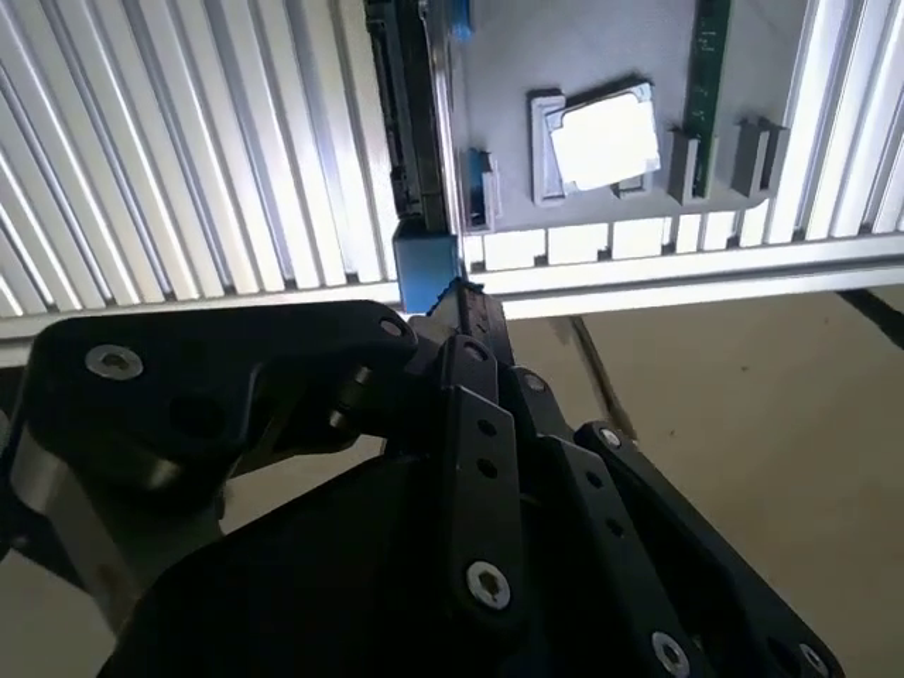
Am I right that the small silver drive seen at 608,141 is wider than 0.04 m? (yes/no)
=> yes
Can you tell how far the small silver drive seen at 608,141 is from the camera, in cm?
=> 29.2 cm
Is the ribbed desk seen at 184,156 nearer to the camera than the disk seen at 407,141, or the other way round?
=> the disk
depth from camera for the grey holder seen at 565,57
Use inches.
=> 11.1 in
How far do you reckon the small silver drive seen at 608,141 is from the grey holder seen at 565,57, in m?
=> 0.048 m
